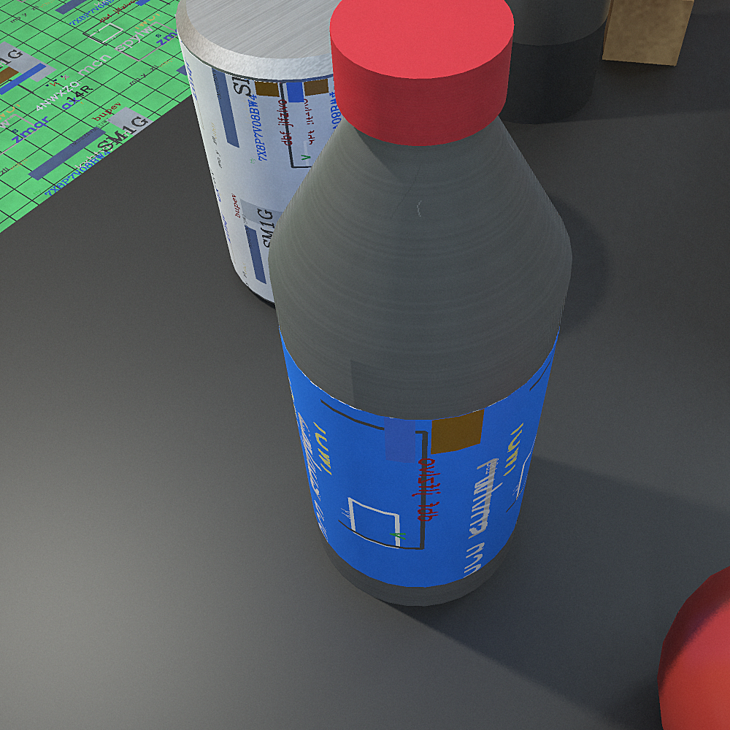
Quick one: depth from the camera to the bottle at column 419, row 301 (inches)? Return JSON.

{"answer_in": 6.3}

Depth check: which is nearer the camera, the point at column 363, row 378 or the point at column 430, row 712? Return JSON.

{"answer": "point at column 363, row 378"}

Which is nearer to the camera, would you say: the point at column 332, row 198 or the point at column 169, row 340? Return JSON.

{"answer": "point at column 332, row 198"}

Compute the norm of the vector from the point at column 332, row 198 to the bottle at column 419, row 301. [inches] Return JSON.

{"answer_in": 1.0}

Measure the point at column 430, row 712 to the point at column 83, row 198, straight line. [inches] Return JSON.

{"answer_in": 10.0}

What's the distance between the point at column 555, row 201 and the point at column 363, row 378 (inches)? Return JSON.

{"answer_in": 8.6}

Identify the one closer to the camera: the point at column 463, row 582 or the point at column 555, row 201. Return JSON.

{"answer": "point at column 463, row 582"}

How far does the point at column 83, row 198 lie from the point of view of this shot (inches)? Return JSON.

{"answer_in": 14.8}

